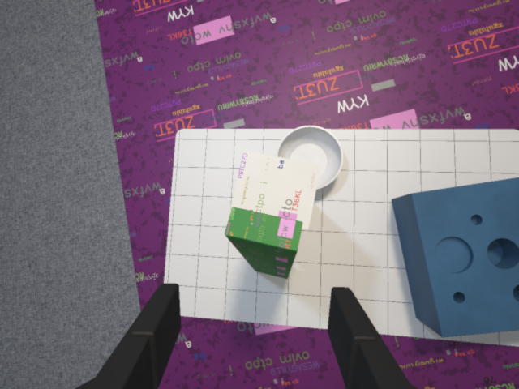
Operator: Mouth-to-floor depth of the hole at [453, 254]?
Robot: approximately 0.6 cm
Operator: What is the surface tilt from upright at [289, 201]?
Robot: approximately 90 degrees
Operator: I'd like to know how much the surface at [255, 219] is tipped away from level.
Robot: approximately 14 degrees
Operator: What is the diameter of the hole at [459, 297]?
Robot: approximately 1.2 cm
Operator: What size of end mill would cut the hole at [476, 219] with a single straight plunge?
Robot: approximately 1.2 cm
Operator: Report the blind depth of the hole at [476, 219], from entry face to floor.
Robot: approximately 0.9 cm
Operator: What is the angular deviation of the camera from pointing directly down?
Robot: approximately 10 degrees
